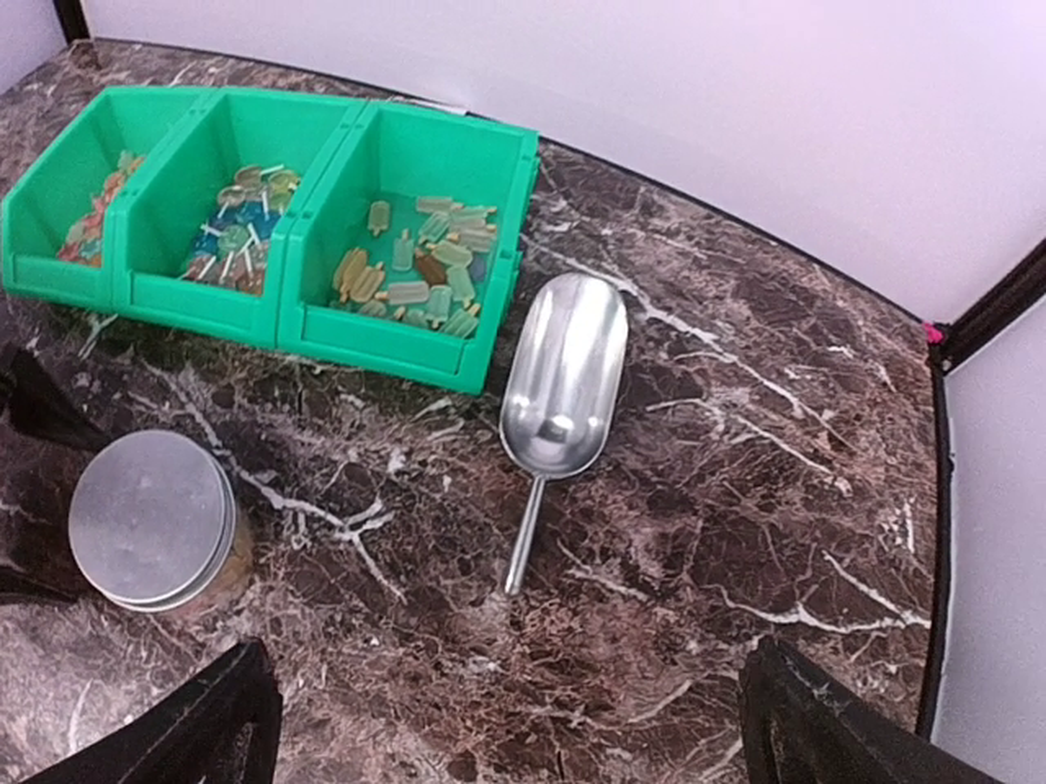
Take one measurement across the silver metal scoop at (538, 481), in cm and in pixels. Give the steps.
Real span ~ 17.6 cm
Edges: (511, 594), (590, 277)
Span in the image = sqrt((590 - 511)**2 + (594 - 277)**2) = 327 px
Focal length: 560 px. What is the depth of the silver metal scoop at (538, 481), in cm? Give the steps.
Distance = focal length * real span / span in the image = 560 * 17.6 / 327 = 30.1 cm
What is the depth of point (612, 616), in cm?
28.5
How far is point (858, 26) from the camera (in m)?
0.302
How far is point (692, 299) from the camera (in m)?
0.405
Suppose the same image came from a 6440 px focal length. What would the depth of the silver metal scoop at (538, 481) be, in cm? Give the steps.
Distance = focal length * real span / span in the image = 6440 * 17.6 / 327 = 346.6 cm
